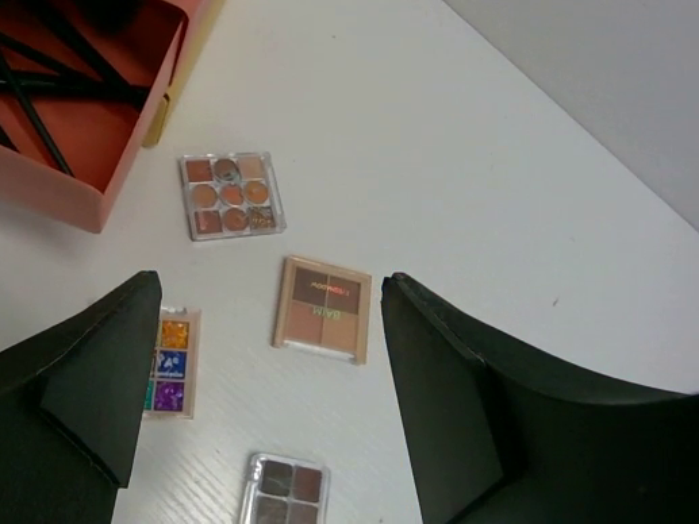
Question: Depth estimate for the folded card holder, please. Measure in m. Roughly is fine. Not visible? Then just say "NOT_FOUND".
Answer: NOT_FOUND

Question: What's the grasp width for the tan four-pan palette (m)? Roughly is fine. Not visible? Then just say "NOT_FOUND".
Answer: 0.07 m.

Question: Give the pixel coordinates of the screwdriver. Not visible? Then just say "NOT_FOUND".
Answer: NOT_FOUND

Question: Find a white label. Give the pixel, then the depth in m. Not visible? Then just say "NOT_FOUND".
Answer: NOT_FOUND

